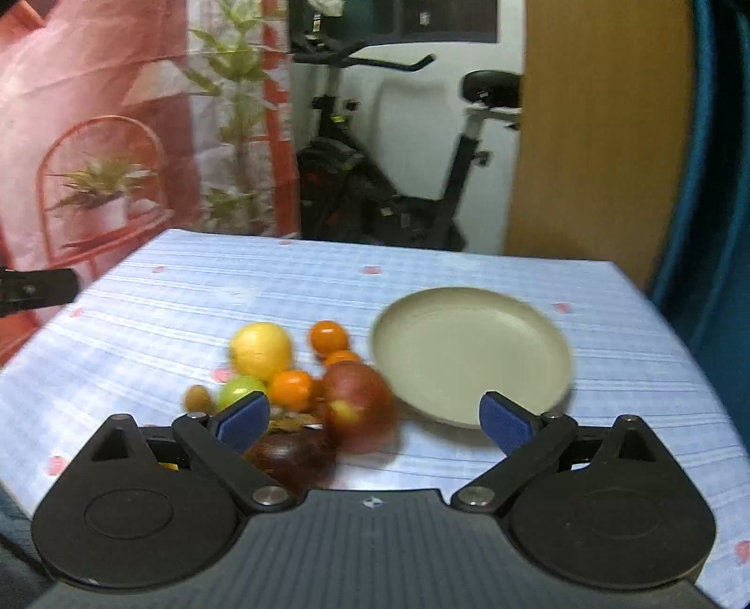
Input: Which half of the photo would a careless crop have to discard to lose the lemon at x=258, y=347, left or right?
Output: left
Input: Does the lemon come after or before the image centre in a right-to-left scan?
Output: after
